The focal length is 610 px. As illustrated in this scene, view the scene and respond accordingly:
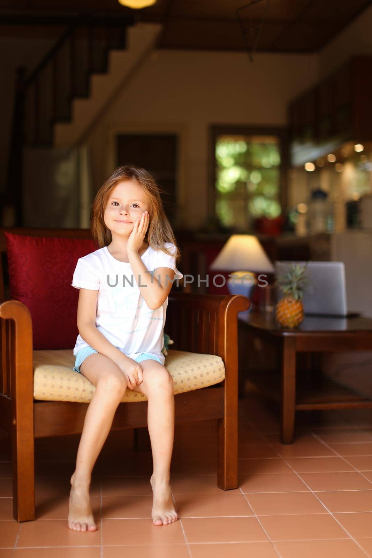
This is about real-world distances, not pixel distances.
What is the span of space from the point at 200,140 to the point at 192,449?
5.39m

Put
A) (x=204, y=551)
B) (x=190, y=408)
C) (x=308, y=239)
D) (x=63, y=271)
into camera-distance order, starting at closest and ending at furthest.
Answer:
1. (x=204, y=551)
2. (x=190, y=408)
3. (x=63, y=271)
4. (x=308, y=239)

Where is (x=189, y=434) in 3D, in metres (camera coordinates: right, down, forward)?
(0.02, 0.68, 2.69)

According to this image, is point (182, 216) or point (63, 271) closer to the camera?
point (63, 271)

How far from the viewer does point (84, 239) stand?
2.43m

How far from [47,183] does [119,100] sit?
62.7 inches

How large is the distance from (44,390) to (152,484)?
42cm

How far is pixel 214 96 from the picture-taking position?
733cm

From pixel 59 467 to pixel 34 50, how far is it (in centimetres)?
612

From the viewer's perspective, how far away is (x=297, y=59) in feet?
24.4

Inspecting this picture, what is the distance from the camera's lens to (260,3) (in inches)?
188

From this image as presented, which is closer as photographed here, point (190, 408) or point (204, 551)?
point (204, 551)

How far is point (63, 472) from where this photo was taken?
86.7 inches

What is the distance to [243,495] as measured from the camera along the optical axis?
6.55 ft

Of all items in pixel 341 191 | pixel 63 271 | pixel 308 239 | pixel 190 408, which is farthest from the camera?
pixel 341 191

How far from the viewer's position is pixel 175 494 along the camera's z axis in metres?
2.01

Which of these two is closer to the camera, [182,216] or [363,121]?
[363,121]

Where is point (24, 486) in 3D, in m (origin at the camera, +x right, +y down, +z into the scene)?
(-0.46, 0.59, 1.74)

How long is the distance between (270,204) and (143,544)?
627 centimetres

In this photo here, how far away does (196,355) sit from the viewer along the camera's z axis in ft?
6.84

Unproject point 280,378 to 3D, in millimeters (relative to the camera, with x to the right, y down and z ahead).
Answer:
(447, 473, 2918)

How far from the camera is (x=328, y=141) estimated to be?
20.6 ft

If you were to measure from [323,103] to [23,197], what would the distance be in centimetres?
323
